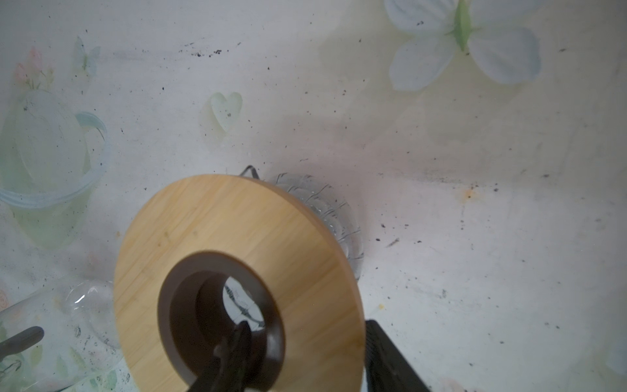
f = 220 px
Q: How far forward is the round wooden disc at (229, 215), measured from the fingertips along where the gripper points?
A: Still 13 mm.
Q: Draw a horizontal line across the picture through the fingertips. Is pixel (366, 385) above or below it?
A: In the picture, pixel (366, 385) is below the fingertips.
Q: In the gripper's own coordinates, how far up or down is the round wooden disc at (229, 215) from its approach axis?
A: You'd move 47 mm up.
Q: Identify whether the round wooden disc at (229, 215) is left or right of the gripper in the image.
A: That's left.
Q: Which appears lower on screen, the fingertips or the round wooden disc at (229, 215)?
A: In the picture, the fingertips appear lower than the round wooden disc at (229, 215).
